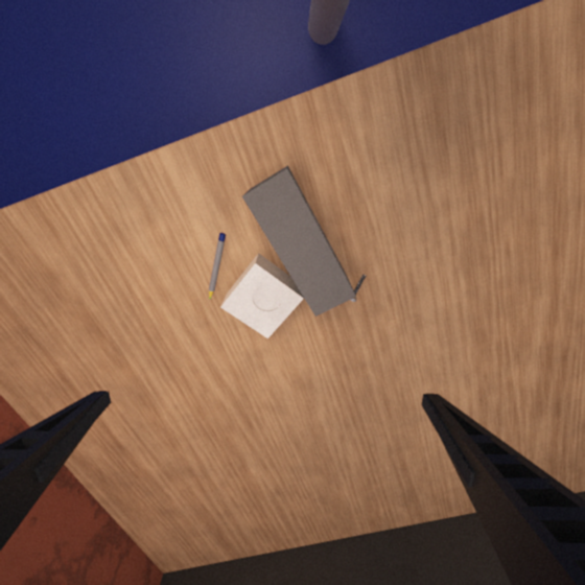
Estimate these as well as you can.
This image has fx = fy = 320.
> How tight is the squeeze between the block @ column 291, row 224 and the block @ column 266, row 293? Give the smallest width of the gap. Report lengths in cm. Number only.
0.5
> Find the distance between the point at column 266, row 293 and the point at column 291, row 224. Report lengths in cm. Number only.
10.5
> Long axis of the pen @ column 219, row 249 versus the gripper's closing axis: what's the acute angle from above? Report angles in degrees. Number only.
74
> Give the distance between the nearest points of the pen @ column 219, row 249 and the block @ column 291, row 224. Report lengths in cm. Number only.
5.7
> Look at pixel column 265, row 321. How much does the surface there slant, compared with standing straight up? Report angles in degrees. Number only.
90
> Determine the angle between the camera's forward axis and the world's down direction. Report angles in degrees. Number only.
24
